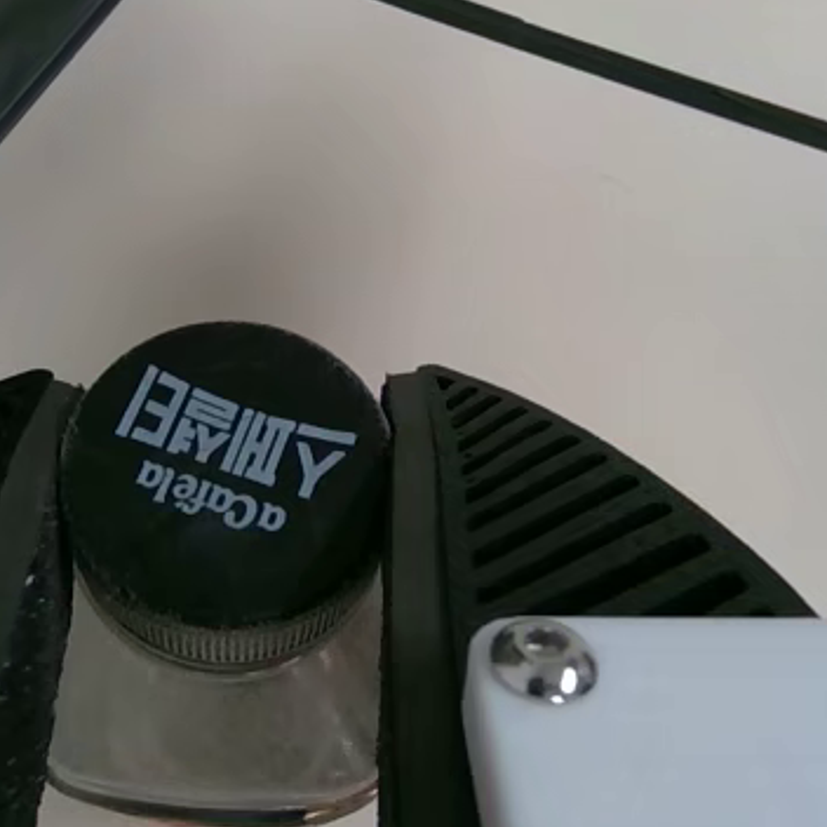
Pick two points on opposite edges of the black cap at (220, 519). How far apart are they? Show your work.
True size ≈ 4.0 cm
Edges: (210, 658), (236, 326)
Apparent size = √((236 - 210)² + (658 - 326)²) = 333 px
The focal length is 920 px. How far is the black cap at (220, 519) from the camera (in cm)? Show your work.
Depth = focal length × true size / apparent size = 920 × 4.0 / 333 = 11.1 cm
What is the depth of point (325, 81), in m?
0.37
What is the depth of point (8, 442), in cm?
10.5
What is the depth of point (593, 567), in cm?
8.5
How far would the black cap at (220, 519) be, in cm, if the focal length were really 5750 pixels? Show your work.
Depth = focal length × true size / apparent size = 5750 × 4.0 / 333 = 69.1 cm
